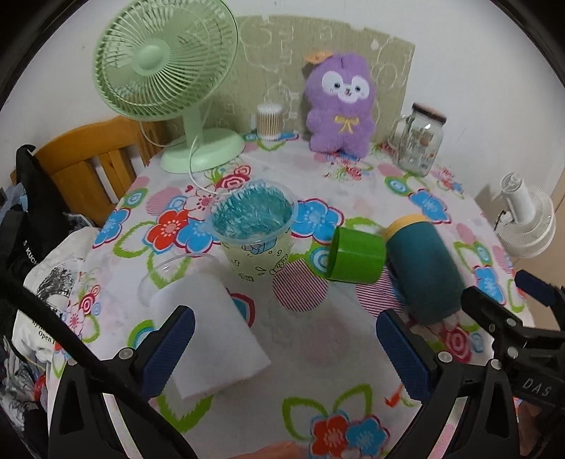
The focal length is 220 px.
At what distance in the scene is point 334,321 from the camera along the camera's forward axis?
189 millimetres

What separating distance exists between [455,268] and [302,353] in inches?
6.73

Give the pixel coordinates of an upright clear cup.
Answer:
[254,230]

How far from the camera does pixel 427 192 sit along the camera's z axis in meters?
0.336

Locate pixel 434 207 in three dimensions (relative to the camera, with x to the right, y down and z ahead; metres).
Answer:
(0.262, -0.068, 0.309)

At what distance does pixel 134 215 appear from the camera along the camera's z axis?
27.1 centimetres

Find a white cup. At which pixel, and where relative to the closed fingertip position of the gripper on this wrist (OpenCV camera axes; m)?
(254, 254), offset (-0.024, -0.028, 0.041)

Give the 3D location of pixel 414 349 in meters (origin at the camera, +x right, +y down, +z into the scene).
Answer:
(0.054, 0.043, 0.072)

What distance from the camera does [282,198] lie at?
7.53 inches

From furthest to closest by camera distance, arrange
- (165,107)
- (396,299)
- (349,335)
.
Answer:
1. (165,107)
2. (396,299)
3. (349,335)

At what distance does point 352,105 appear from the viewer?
317mm

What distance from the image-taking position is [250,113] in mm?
418

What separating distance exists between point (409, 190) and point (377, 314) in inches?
10.10

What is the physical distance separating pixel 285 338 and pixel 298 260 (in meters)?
0.084

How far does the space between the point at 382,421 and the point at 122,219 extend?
41.1 cm

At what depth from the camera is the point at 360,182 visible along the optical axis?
13.16 inches

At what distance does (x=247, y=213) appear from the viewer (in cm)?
21.5

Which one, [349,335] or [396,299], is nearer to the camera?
[349,335]
